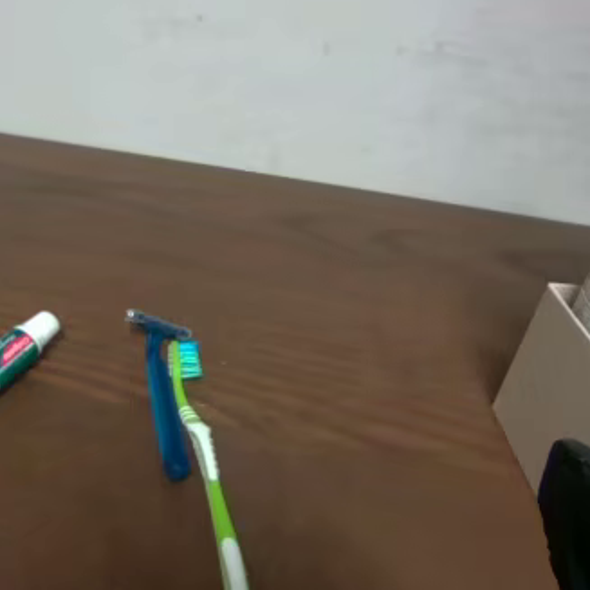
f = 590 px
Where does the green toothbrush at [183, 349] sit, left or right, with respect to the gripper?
left
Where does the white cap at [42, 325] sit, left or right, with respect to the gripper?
left
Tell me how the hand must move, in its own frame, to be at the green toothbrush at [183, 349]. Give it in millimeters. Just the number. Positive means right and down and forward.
[-40, 131, 229]
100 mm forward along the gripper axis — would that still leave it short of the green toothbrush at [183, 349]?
Yes
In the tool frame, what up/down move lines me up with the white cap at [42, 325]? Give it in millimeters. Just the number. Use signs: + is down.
112
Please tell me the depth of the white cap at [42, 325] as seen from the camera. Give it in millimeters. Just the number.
347
